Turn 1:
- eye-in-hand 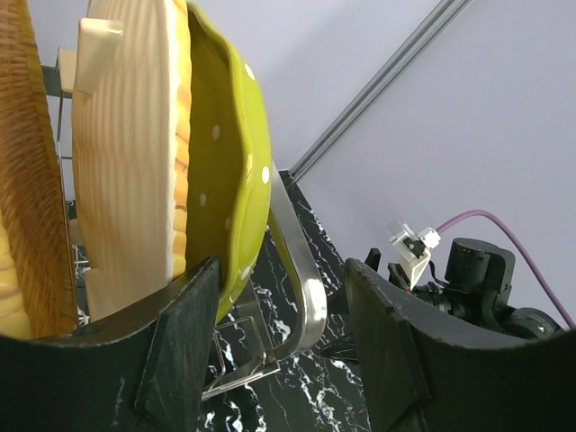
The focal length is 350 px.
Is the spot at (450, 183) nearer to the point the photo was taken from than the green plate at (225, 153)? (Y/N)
N
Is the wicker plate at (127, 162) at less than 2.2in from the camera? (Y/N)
N
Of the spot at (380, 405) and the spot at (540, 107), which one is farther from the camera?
The spot at (540, 107)
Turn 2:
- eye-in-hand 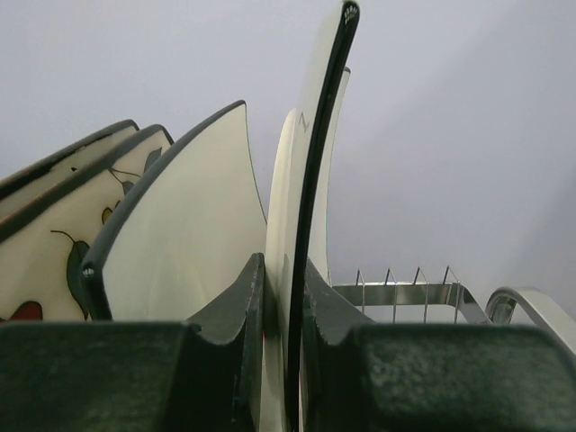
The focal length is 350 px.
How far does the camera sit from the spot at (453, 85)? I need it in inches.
~15.9in
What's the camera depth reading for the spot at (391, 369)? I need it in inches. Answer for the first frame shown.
~3.4in
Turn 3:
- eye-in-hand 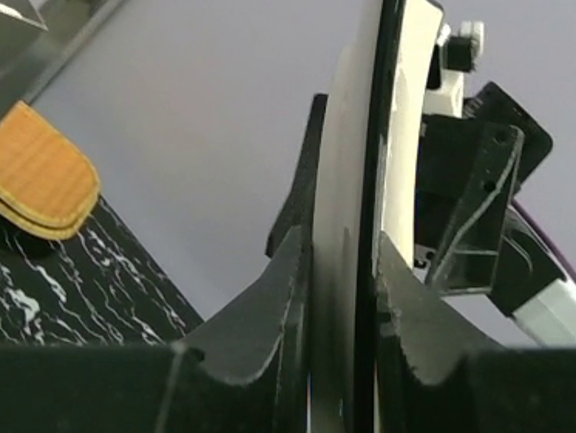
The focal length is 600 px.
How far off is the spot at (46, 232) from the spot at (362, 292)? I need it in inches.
~28.3in
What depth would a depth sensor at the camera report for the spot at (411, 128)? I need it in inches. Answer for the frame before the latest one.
~16.3in
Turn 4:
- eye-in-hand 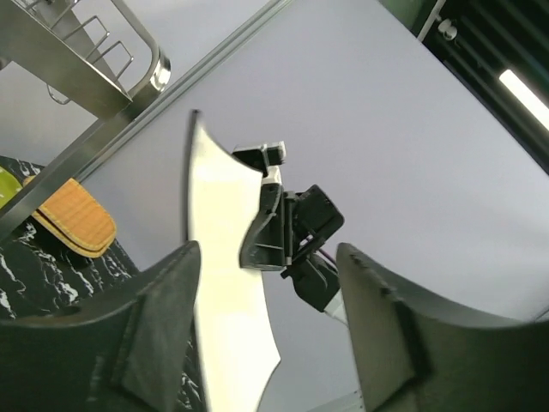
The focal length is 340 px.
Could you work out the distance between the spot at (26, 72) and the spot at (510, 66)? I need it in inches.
~92.9in
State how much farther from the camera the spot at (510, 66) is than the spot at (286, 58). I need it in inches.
~41.4in
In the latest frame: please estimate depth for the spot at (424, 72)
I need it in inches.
~33.5in
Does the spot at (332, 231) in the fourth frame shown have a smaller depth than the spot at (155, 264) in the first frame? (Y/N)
N
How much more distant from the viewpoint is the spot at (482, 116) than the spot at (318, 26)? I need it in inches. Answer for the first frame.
~4.3in
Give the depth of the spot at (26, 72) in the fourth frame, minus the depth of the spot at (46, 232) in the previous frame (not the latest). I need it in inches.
-6.1in
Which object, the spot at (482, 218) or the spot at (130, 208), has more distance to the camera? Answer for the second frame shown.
The spot at (482, 218)
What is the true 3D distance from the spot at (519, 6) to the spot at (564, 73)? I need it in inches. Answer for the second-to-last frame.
~4.2in
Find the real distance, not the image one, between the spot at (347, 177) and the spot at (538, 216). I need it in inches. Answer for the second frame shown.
~13.0in
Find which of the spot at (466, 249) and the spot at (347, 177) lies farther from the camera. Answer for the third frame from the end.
The spot at (466, 249)
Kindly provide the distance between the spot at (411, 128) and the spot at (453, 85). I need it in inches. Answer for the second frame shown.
~2.6in
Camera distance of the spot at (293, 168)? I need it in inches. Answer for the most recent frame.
~34.4in
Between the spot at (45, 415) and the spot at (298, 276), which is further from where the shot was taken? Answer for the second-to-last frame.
The spot at (298, 276)
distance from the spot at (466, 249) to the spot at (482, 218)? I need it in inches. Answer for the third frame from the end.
~2.0in
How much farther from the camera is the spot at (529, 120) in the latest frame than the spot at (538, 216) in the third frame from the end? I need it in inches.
58.6in
